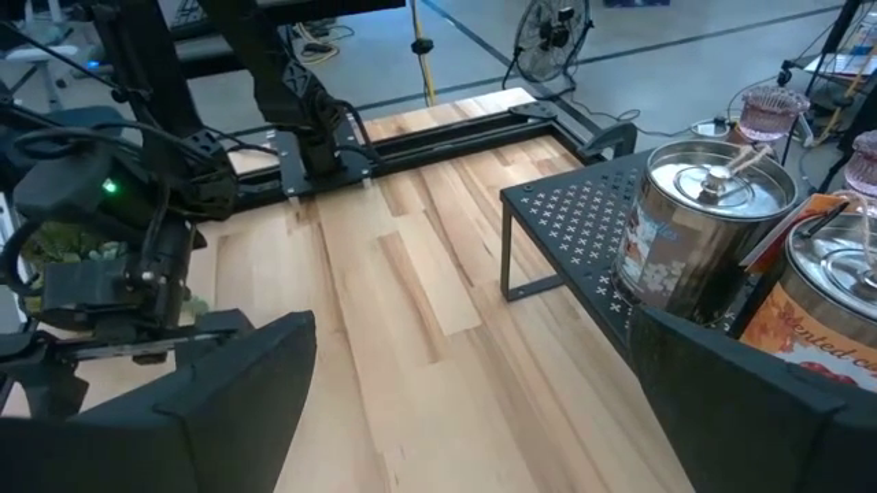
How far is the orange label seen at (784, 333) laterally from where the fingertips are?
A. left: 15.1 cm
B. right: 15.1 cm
B. right: 15.1 cm
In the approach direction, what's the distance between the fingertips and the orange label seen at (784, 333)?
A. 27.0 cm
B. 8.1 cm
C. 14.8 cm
B. 8.1 cm
